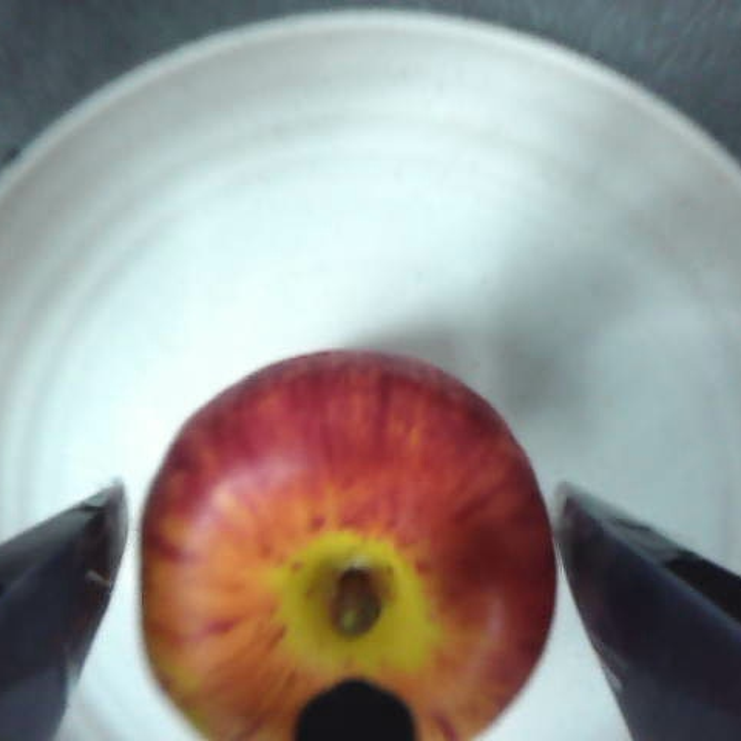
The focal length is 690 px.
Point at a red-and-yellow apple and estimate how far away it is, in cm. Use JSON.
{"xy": [348, 541], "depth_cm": 9.7}
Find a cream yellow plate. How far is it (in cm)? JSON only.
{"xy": [303, 187], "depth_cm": 15.1}
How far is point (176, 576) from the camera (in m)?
0.097
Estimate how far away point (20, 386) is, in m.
0.152
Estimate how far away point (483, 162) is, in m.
0.147
